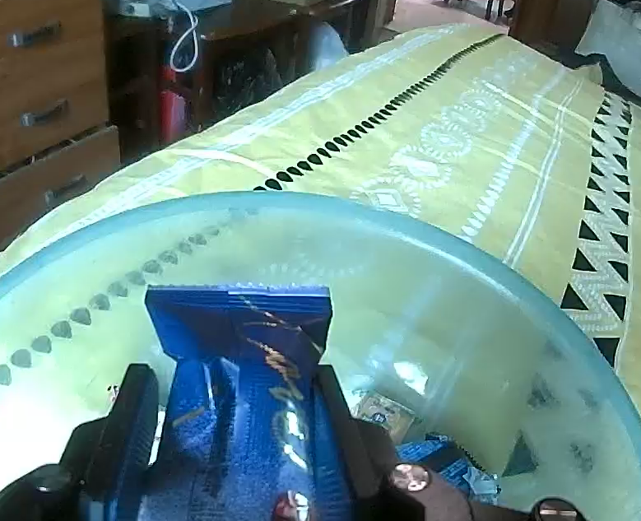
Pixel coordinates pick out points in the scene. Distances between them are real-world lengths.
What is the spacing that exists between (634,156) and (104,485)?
1.003m

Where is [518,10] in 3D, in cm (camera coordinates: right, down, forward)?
(89.7, -104.6, 187.0)

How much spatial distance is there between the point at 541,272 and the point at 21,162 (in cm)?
95.4

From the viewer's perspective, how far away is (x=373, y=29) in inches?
79.40

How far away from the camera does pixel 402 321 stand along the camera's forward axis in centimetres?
31.0

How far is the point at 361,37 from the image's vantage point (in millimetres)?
1888

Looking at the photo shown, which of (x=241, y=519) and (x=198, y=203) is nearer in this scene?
(x=241, y=519)

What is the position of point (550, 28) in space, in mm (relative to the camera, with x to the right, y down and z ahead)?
(976, -918, 1760)

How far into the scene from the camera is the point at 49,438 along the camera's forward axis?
9.95 inches

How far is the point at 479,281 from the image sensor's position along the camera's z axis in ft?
0.929

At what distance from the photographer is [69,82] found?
0.901m

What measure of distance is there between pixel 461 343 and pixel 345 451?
0.743ft

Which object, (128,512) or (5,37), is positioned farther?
(5,37)

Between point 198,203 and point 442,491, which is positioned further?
point 198,203

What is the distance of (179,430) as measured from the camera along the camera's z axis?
0.305ft

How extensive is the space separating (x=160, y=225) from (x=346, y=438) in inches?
7.64

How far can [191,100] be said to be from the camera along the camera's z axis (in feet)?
4.114

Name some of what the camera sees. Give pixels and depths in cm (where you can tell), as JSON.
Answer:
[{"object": "blue snack packet", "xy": [246, 445], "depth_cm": 9.1}, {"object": "clear glass bowl", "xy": [395, 231]}]
